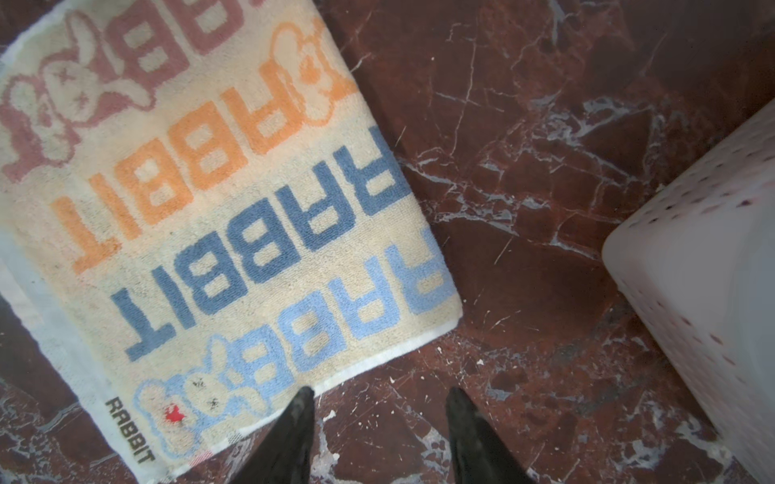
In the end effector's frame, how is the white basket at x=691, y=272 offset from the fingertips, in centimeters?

Shift 12.8 centimeters right, 2.9 centimeters up and 3.0 centimeters forward.

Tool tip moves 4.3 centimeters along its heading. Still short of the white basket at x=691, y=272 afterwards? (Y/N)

N

